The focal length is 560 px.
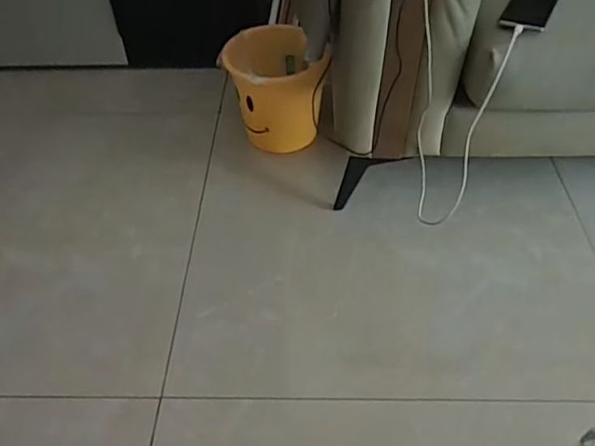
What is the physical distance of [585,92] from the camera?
0.90 meters

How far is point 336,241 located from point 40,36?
3.410 feet

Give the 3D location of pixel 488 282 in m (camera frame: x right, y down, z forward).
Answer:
(0.346, 0.108, 1.010)

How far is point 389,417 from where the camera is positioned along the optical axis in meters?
0.88

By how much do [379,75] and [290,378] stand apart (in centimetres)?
53.0

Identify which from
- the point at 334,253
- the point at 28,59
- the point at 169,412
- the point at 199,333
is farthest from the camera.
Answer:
the point at 28,59

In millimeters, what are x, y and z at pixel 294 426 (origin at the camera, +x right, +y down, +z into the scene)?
(-4, 313, 856)

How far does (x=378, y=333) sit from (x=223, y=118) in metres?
0.68

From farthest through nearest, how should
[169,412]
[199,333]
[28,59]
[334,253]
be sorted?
[28,59] → [334,253] → [199,333] → [169,412]

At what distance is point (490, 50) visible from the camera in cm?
88.0

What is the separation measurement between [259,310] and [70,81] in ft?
3.04

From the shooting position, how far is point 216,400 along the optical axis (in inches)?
34.44

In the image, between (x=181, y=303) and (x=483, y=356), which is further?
(x=181, y=303)

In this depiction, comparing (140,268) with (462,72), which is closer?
(462,72)

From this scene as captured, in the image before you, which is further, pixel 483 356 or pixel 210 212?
pixel 210 212

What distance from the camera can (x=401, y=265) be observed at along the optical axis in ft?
3.52

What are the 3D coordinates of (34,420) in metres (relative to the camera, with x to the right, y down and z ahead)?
(-0.404, 0.303, 0.857)

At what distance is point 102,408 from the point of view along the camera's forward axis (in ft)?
2.90

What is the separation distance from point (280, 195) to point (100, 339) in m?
0.47

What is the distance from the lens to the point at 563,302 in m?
0.97

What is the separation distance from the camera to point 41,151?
53.11 inches

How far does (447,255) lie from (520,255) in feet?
0.43

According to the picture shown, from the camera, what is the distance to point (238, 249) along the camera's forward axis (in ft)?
3.65
